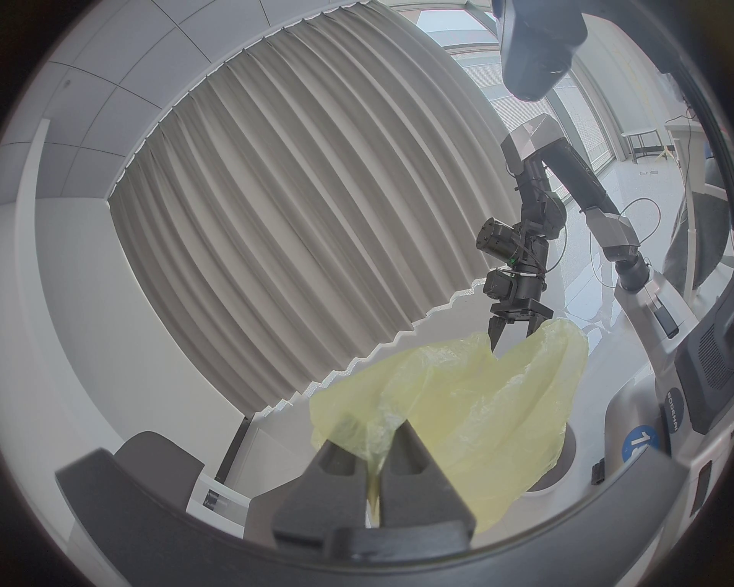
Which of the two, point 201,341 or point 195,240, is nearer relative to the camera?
point 195,240

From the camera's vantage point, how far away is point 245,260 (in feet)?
4.364

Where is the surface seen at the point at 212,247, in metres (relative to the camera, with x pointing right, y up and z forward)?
(-1.146, 0.350, 1.227)

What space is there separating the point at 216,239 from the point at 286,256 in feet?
1.923

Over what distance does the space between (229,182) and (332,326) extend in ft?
4.328

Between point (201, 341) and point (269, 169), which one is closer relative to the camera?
point (269, 169)

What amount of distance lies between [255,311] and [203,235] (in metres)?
0.720

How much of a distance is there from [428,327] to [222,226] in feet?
5.684

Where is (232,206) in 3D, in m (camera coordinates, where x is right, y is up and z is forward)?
(-0.949, 0.626, 1.169)

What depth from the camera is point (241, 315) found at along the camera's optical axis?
4.547 ft

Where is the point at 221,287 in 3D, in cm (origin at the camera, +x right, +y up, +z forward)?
(-111.9, 5.1, 131.7)

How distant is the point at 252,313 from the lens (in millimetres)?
1432

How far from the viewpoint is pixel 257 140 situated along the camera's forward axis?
1042mm

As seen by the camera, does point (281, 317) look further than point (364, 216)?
Yes

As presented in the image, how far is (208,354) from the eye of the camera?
144.5 cm

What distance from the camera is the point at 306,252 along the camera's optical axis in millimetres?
1352

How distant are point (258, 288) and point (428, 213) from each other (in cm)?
135.8

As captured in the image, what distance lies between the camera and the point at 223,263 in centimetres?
125.9

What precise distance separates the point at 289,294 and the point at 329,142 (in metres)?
1.112

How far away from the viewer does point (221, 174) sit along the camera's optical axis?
3.602 ft

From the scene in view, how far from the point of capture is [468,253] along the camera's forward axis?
1400 millimetres
